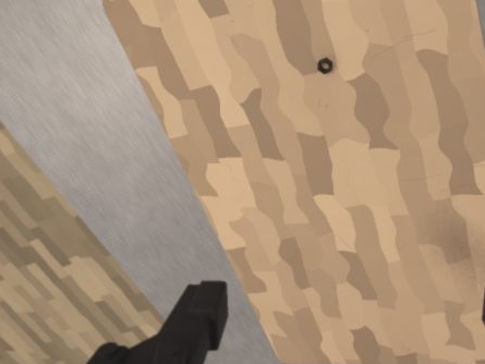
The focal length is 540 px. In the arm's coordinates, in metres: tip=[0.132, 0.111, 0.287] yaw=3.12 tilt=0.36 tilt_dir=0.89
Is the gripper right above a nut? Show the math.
Nut: pixel (323, 69)
Where the gripper would land: (419, 36)
Offset right in the image ≈ -0.064 m
Offset up in the image ≈ -0.030 m
Image right, in the arm's axes = (cos(yaw), sin(yaw)) = (cos(3.12), sin(3.12)) = (-1.000, 0.022)
Image up, in the arm's axes = (-sin(yaw), cos(yaw)) = (-0.022, -1.000)
Move = offset right * image right + offset up * image up = -0.064 * (-1.000, 0.022) + (-0.030) * (-0.022, -1.000) = (0.065, 0.029) m
New position = tip + move = (0.132, 0.111) + (0.065, 0.029) = (0.197, 0.140) m
Length of the move = sqrt(0.065^2 + 0.029^2) = 0.071 m
Lined up (within 0.02 m)? 0.071 >= 0.02, so no
